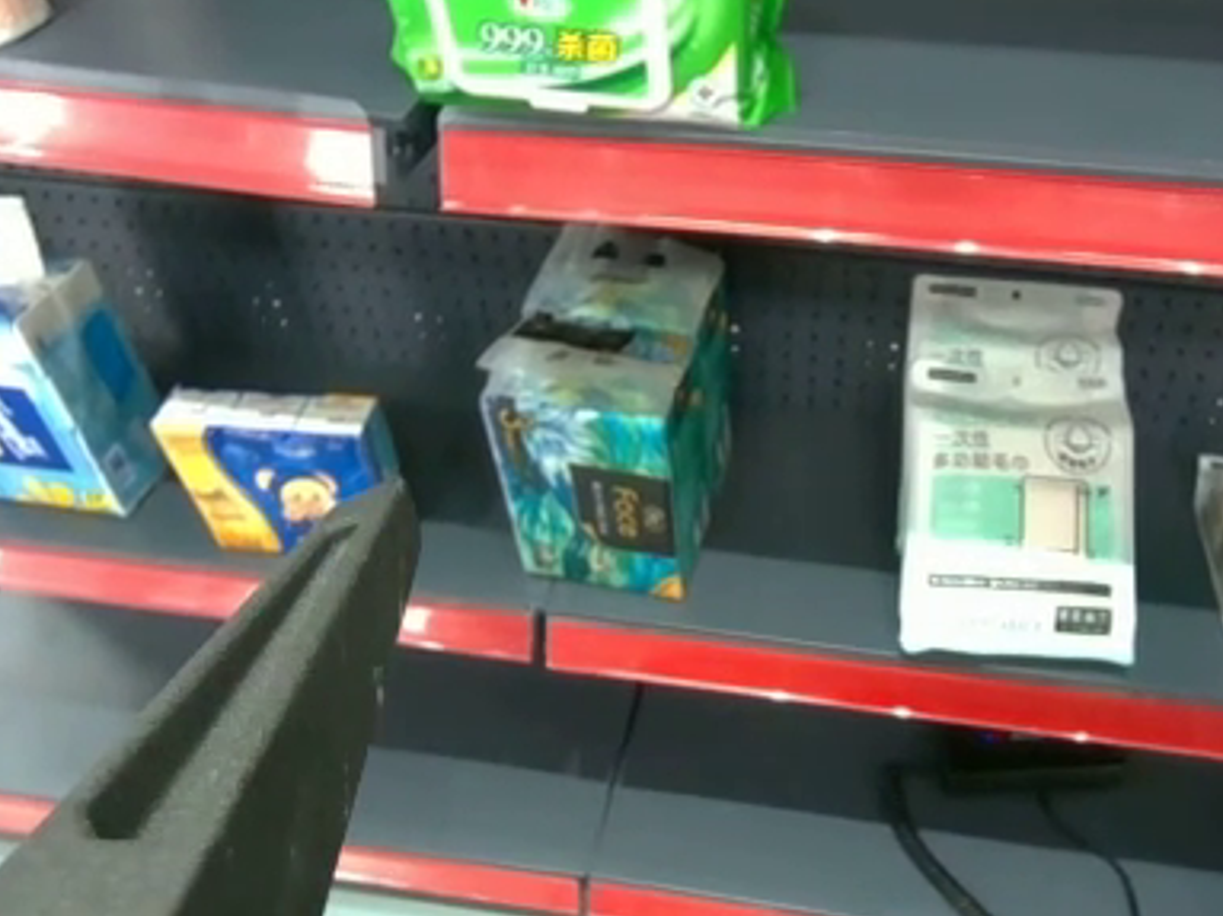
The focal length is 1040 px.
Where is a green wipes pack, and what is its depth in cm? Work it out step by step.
Pixel: (633, 46)
Edges: (394, 52), (780, 52)
Apparent span = 780 - 394 = 386 px
True span ~ 19.0 cm
Distance from the camera = focal length * true span / apparent span = 1040 * 19.0 / 386 = 51.2 cm
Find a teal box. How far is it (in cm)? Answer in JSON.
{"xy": [605, 422], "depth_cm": 68.8}
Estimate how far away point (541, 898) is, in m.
1.062
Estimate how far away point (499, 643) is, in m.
0.814
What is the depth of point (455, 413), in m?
0.981
